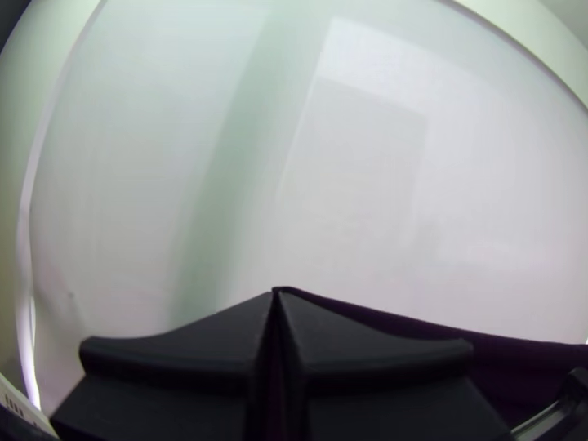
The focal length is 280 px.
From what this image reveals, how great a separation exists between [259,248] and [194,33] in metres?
0.49

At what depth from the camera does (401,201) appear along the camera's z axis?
1.704 feet

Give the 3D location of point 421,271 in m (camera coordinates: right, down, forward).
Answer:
(0.260, 0.101, 0.523)

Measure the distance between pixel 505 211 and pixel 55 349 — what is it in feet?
3.98

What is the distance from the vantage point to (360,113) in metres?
0.51

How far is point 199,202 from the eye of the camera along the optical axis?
1.700ft

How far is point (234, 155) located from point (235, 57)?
215 mm

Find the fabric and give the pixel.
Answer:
[505,367]

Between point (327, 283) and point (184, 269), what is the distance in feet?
0.92

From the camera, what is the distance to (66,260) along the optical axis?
509 mm

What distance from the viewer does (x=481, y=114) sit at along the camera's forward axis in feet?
1.67

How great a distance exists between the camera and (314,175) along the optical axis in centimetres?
51.8

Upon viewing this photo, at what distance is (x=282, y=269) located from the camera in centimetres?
52.7

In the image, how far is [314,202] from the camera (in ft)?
1.71

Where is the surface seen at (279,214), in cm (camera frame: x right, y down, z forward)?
(-2.6, -1.1, 52.2)
